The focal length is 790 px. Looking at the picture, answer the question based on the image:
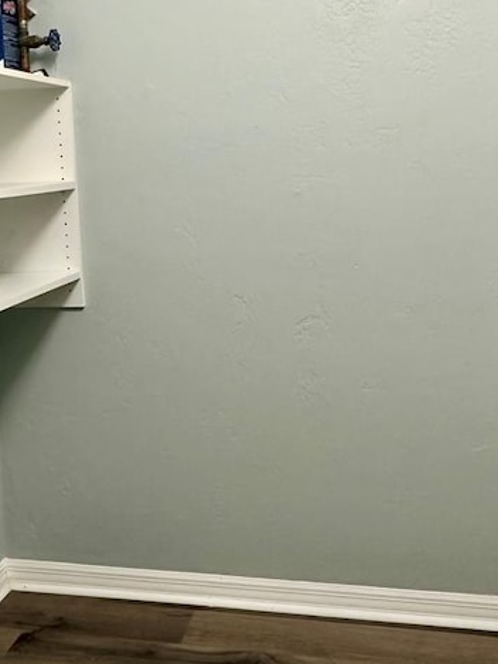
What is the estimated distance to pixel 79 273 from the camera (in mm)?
2293

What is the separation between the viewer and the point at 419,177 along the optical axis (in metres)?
2.09

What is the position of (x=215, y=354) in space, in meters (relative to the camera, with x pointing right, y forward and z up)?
(-0.10, 2.28, -0.06)

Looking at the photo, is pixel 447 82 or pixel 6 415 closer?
pixel 447 82

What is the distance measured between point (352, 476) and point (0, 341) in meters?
1.12

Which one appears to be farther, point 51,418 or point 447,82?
point 51,418

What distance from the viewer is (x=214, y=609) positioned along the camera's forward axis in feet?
7.77

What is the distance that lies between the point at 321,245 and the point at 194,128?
48 centimetres

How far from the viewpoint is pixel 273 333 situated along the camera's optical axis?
88.0 inches

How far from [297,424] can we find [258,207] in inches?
24.4

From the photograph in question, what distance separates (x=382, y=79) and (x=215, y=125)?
18.3 inches

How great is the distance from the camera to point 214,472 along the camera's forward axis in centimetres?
234

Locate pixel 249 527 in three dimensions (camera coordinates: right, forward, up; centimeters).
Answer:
(0, 235, -56)

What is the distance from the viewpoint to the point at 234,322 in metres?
2.25

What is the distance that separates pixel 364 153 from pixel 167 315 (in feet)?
2.35

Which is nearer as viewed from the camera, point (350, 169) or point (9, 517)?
point (350, 169)

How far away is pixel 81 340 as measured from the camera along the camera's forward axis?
2.35 m

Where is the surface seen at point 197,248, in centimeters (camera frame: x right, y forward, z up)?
(-15, 223, 24)

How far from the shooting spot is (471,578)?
226cm

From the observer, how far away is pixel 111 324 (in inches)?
91.4

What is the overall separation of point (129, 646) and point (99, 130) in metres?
1.41
